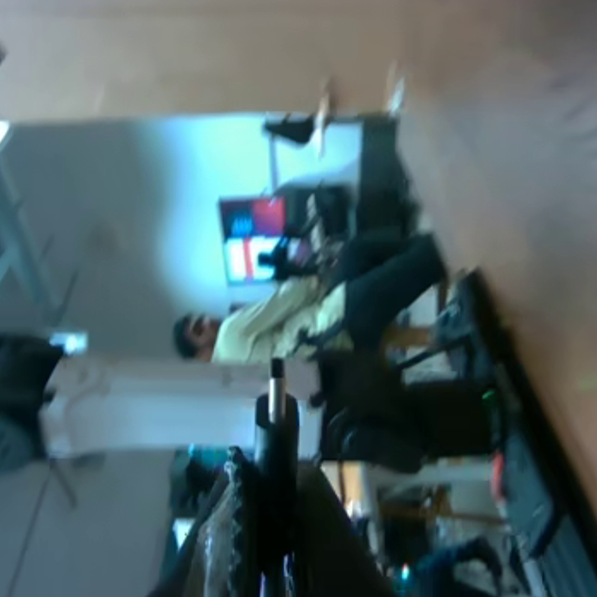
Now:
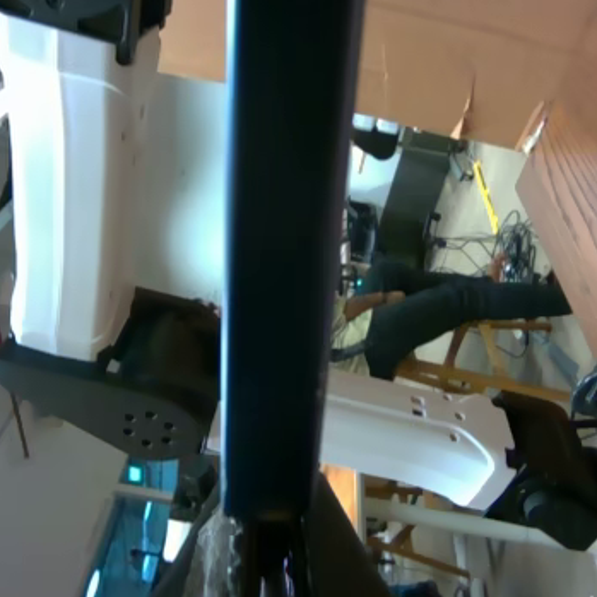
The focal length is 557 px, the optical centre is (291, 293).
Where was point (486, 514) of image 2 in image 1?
[316, 461]
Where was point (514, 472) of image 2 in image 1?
[320, 414]
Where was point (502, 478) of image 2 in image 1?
[311, 421]
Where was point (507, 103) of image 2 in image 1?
[362, 70]
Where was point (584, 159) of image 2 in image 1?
[426, 109]
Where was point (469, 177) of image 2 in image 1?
hidden
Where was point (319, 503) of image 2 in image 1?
on the gripper
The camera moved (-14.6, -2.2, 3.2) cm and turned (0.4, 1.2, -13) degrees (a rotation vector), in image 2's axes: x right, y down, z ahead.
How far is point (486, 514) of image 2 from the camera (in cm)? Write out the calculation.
In image 1: (316, 461)
Lens distortion: small
With the camera's turn undone = (316, 461) rotated by (-0.4, -1.2, 13) degrees = (266, 465)
Shift in x = 266 - 486 = -220 px
Pixels from centre = 266 - 291 = -25 px
Depth = (focal length · move right - pixels from centre · move ahead) / shift = (557 · (-14.6) - (-25) · 3.2) / (-220) = (-8132.2 - (-80)) / (-220) = -8052.2 / (-220) = 36.6 cm
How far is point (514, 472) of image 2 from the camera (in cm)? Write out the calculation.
In image 1: (320, 414)
Lens distortion: small
With the camera's turn undone = (320, 414) rotated by (-0.4, -1.2, 13) degrees = (280, 420)
Shift in x = 280 - 514 = -234 px
Pixels from centre = 280 - 291 = -11 px
Depth = (focal length · move right - pixels from centre · move ahead) / shift = (557 · (-14.6) - (-11) · 3.2) / (-234) = (-8132.2 - (-35.2)) / (-234) = -8097 / (-234) = 34.6 cm
